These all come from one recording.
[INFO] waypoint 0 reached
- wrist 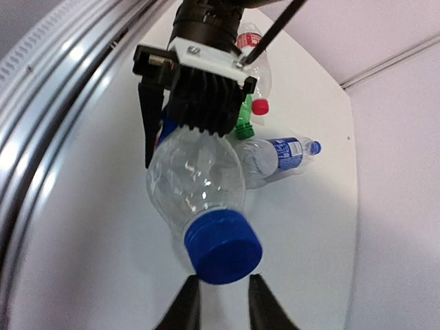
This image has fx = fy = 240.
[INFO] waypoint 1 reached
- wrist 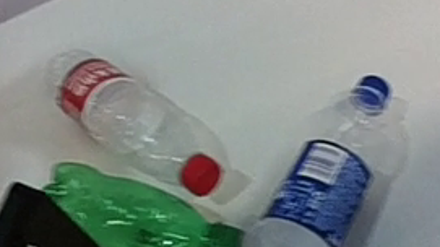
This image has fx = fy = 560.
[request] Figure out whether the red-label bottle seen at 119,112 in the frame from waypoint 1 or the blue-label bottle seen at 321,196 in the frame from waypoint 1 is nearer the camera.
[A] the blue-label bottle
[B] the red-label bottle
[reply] [A] the blue-label bottle
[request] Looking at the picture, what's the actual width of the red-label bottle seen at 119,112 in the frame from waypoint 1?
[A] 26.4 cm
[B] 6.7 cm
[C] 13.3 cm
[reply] [B] 6.7 cm
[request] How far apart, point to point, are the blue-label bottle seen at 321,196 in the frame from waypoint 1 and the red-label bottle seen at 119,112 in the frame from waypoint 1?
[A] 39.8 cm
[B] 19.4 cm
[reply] [B] 19.4 cm
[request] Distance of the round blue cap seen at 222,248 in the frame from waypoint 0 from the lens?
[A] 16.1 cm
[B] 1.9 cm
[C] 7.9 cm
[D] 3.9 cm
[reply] [C] 7.9 cm
